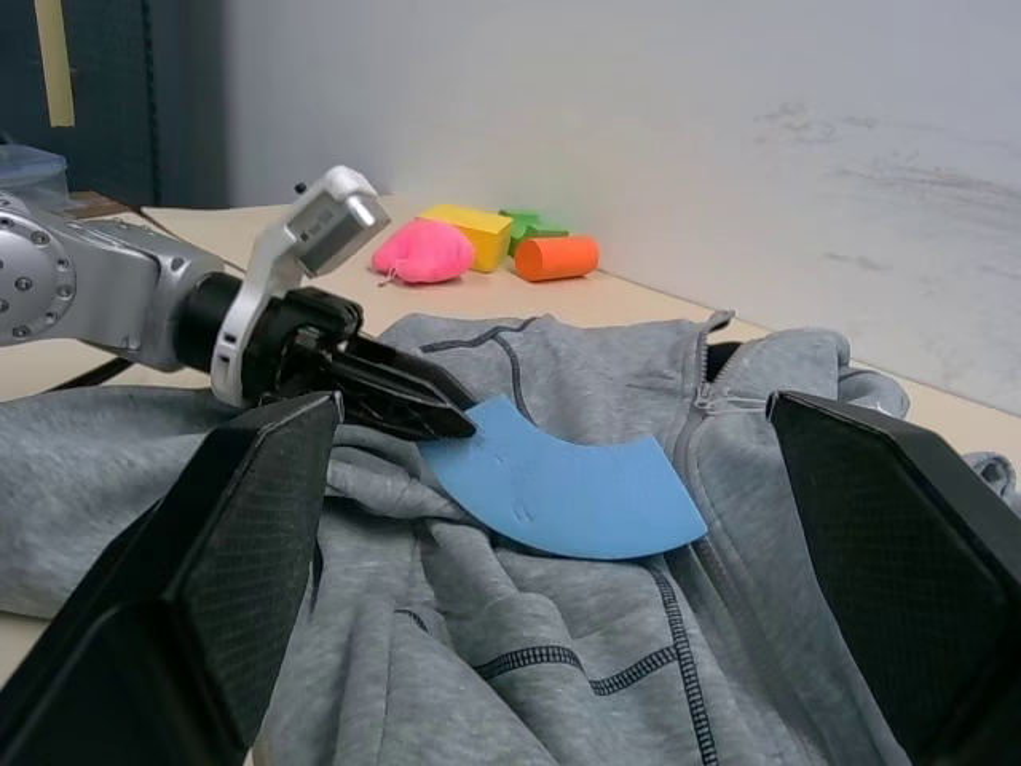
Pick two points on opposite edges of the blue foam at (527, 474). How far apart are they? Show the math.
Real span ≈ 13.4 cm
Edge pixels: (420, 444), (704, 524)
Apparent span = √((704 - 420)² + (524 - 444)²) = 295 px
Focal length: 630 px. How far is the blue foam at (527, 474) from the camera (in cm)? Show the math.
Depth = focal length · real span / apparent span = 630 · 13.4 / 295 = 28.6 cm
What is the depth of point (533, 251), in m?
0.703
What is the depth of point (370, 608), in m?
0.219
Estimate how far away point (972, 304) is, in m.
0.592
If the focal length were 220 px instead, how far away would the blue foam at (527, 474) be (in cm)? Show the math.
Depth = focal length · real span / apparent span = 220 · 13.4 / 295 = 10.0 cm
